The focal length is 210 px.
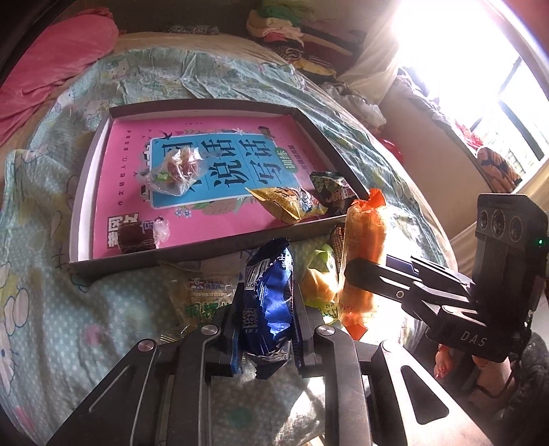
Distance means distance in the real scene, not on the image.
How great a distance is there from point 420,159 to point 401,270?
163.7cm

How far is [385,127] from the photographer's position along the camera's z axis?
1.388 metres

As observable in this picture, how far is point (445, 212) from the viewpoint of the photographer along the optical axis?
3.873ft

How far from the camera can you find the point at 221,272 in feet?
0.527

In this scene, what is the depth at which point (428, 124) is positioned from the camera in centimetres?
111.3

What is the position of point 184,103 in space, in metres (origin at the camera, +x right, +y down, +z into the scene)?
(-0.120, -0.185, 0.238)

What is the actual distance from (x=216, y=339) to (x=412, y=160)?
5.833ft

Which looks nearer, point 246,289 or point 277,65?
point 246,289

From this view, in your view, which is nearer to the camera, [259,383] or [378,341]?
[259,383]

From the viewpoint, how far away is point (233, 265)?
168 mm

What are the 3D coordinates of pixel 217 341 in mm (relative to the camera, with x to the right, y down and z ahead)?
(-21, 42, 74)

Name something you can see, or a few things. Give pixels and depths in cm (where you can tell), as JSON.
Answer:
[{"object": "shallow box", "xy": [206, 249], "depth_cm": 14.7}, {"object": "bright window", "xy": [480, 86]}, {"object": "yellow packet", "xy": [288, 202], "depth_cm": 14.0}, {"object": "pale green-print packet", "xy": [202, 295], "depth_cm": 13.0}, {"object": "blue snack packet", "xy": [269, 292], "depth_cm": 9.2}, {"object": "brown sweet", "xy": [136, 237], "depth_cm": 12.6}]

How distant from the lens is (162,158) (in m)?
0.203

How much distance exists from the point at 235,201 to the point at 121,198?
0.114 metres

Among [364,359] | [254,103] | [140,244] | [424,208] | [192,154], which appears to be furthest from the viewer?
[424,208]

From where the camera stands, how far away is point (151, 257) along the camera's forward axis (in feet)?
0.414

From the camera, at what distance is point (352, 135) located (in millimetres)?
413

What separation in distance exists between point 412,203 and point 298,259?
32.5 centimetres
